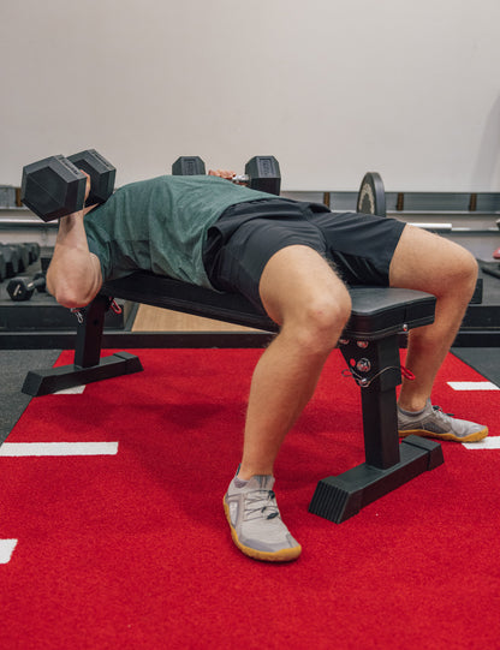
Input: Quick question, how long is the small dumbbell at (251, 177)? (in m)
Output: 0.3 meters end to end.
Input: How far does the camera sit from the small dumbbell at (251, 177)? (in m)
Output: About 2.8 meters from the camera.
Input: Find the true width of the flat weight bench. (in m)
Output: It's about 0.5 meters across.
